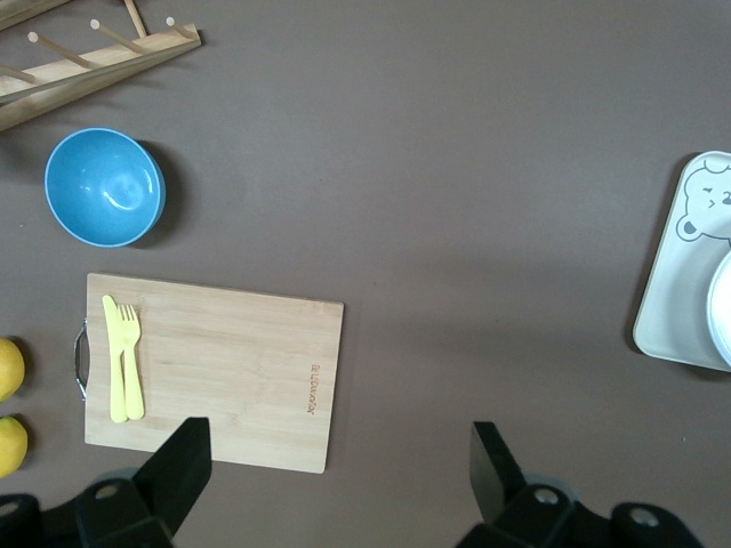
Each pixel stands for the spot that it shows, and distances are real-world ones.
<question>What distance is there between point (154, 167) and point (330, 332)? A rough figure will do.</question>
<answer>About 28 centimeters.</answer>
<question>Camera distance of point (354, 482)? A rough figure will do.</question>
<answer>About 61 centimeters.</answer>
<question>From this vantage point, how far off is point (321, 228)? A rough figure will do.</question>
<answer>About 56 centimeters.</answer>
